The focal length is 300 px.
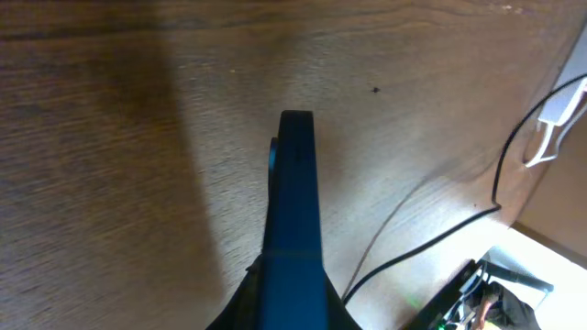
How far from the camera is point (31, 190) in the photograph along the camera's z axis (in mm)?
81

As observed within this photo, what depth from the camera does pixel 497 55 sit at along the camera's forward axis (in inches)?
9.32

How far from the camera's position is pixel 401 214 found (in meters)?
0.253

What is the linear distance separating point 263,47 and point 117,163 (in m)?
0.062

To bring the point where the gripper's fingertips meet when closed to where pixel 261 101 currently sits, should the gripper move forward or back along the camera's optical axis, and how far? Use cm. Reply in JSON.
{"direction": "forward", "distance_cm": 2.0}

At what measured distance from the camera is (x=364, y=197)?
0.657ft

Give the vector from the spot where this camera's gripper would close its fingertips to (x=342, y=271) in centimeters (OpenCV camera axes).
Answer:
(3.8, 4.8, 13.4)

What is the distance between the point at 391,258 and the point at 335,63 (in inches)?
8.68

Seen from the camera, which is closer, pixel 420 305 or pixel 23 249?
pixel 23 249

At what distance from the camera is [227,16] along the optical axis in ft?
0.307

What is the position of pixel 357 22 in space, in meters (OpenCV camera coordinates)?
(0.027, -0.062, 0.129)

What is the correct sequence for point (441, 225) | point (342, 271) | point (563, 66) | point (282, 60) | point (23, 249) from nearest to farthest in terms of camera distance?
1. point (23, 249)
2. point (282, 60)
3. point (342, 271)
4. point (441, 225)
5. point (563, 66)

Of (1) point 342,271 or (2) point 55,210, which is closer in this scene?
(2) point 55,210

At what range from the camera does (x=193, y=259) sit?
12.9 centimetres

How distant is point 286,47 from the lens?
0.367ft

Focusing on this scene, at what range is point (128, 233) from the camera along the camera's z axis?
10.4 cm

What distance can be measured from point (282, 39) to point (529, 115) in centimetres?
40.3

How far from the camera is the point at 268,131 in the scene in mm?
124

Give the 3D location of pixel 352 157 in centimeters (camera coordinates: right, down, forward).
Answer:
(3.3, -0.5, 17.0)

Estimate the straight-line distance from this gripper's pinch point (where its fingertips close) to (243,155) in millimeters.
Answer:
50

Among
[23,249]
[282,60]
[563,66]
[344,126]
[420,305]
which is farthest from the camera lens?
[420,305]

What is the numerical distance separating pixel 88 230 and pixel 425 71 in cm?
18.5

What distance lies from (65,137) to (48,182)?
0.014m

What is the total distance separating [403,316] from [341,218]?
0.340 metres

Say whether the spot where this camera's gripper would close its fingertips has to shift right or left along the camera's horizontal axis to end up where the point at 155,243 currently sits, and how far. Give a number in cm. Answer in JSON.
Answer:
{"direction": "left", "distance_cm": 5.2}

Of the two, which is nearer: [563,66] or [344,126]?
[344,126]

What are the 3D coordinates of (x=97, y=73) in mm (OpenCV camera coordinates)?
(-52, -24, 79)
